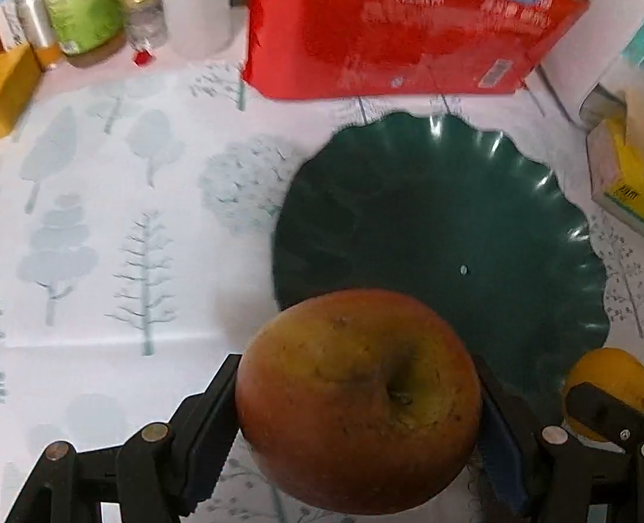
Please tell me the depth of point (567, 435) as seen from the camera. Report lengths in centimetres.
7 cm
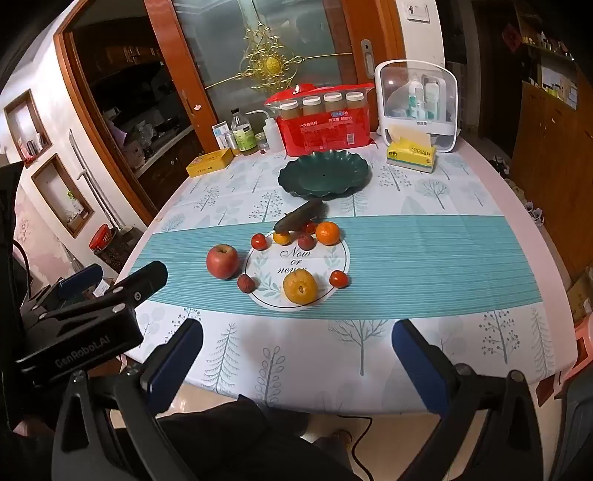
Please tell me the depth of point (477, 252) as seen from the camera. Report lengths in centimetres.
33 cm
